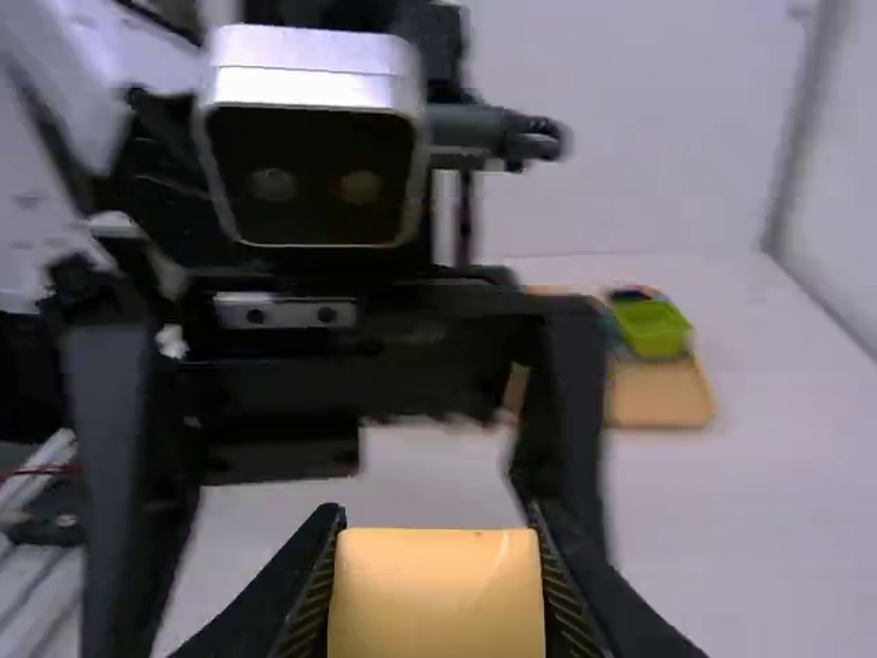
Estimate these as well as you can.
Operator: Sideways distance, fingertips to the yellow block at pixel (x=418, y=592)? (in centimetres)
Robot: left 0.4 cm
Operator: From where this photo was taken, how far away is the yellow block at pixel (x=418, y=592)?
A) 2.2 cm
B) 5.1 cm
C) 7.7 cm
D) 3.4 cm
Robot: C) 7.7 cm
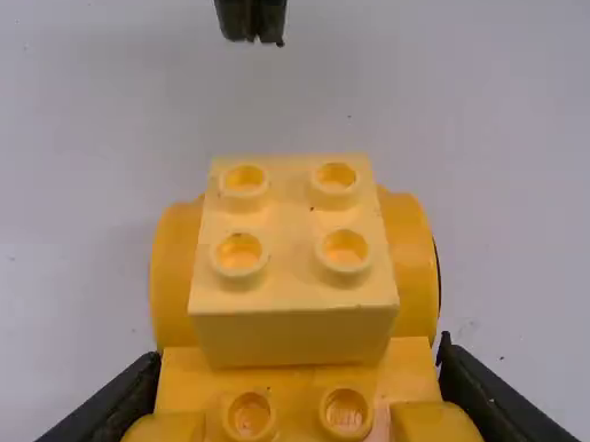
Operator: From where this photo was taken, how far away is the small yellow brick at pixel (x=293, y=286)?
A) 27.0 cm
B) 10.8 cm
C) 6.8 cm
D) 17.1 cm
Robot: C) 6.8 cm
